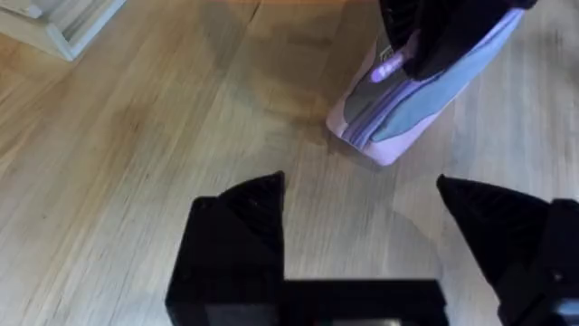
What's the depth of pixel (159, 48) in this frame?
13.1 in
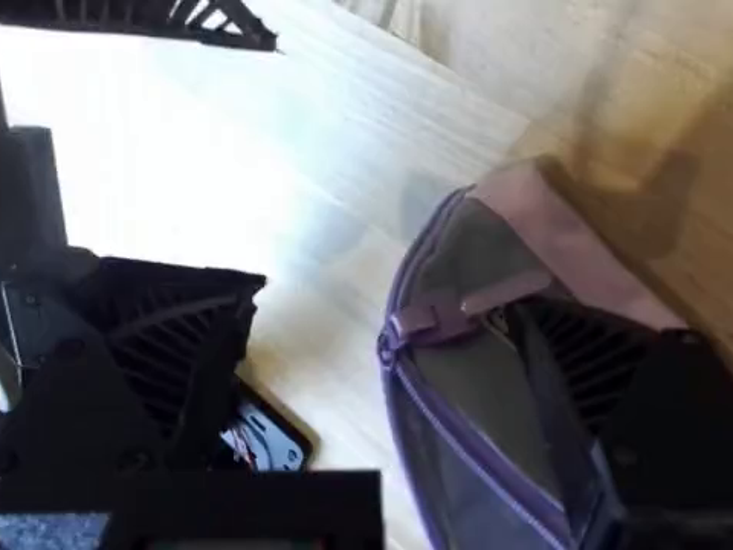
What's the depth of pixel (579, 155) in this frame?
8.8 in
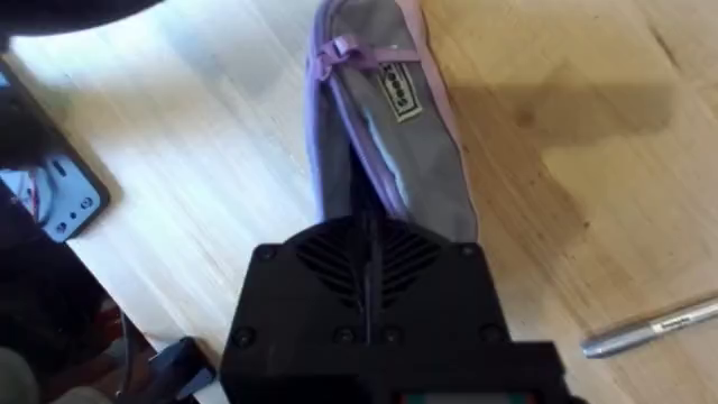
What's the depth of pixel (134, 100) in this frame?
12.7 in
